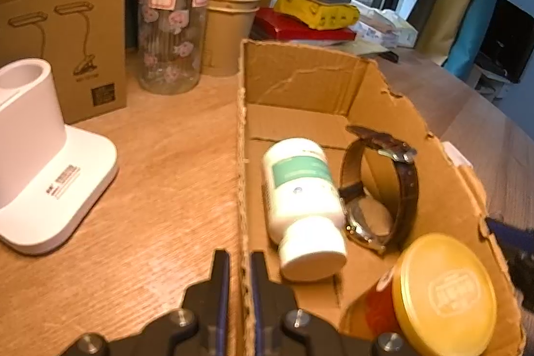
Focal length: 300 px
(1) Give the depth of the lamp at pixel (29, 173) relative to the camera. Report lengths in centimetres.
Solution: About 16.1 centimetres.
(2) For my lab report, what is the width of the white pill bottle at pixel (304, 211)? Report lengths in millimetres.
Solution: About 41 millimetres.
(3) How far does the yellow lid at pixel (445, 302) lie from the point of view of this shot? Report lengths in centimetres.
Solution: About 8.4 centimetres.
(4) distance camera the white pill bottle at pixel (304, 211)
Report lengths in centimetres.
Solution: About 14.3 centimetres.
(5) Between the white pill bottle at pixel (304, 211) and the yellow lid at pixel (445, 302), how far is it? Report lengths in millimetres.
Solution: About 79 millimetres.
